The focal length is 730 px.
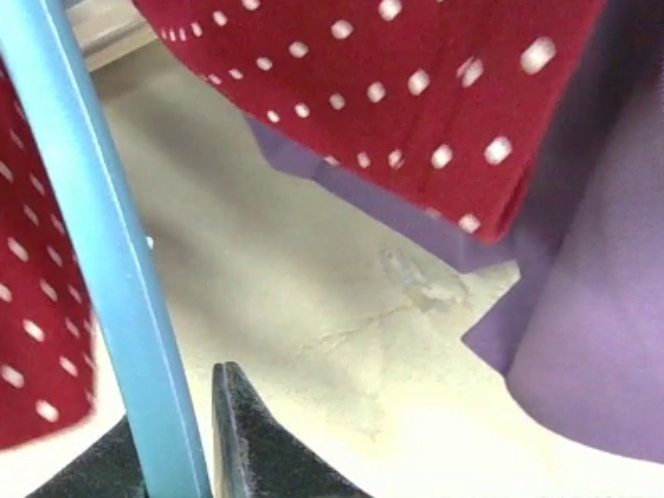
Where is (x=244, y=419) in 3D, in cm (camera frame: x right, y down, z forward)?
(-1.3, 2.5, 10.6)

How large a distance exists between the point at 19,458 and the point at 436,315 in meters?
0.217

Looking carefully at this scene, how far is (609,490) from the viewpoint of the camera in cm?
35.8

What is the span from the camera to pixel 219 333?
35.8 cm

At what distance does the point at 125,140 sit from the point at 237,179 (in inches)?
2.52

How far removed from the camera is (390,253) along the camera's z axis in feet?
1.240

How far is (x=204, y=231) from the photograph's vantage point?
37.1 centimetres

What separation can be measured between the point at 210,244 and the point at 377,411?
117 millimetres

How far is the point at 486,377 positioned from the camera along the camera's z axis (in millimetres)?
366

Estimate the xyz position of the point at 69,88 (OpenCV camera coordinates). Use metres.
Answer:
(-0.028, -0.017, 0.075)

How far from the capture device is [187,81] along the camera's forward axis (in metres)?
0.393

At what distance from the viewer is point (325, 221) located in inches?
14.92

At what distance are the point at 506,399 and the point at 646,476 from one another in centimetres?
7.1

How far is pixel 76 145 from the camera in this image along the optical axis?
7.5 cm

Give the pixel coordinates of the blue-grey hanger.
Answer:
(59, 138)

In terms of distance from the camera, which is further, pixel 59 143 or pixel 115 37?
pixel 115 37
